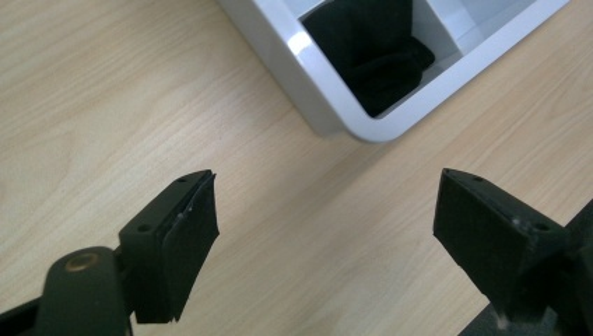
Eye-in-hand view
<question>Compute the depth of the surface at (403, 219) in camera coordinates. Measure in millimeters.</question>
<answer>201 millimeters</answer>
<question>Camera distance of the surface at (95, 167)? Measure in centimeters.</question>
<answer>16.6 centimeters</answer>
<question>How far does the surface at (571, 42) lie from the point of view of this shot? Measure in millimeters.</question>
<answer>234 millimeters</answer>
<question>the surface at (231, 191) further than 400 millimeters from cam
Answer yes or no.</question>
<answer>No</answer>
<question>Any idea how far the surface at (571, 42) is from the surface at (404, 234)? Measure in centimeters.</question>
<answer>20.3 centimeters</answer>
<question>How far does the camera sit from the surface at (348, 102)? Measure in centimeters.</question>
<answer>11.3 centimeters</answer>
